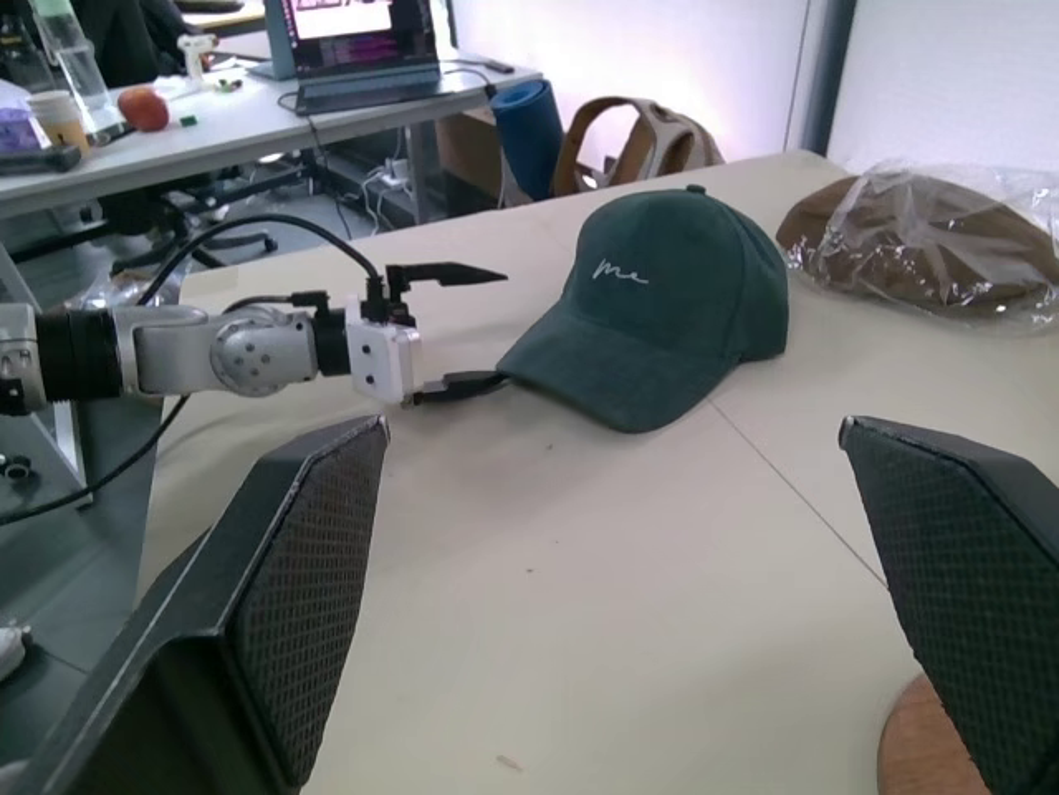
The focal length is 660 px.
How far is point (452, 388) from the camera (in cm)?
49.3
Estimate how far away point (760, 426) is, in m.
0.47
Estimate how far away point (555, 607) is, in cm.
35.8
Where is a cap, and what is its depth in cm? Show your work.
Position in the image: (674, 293)
Opposite edges: (576, 264), (738, 363)
Apparent span = sqrt((738 - 576)**2 + (363 - 264)**2) = 190 px
Physical span ~ 15.0 cm
Depth = focal length * physical span / apparent span = 660 * 15.0 / 190 = 52.1 cm
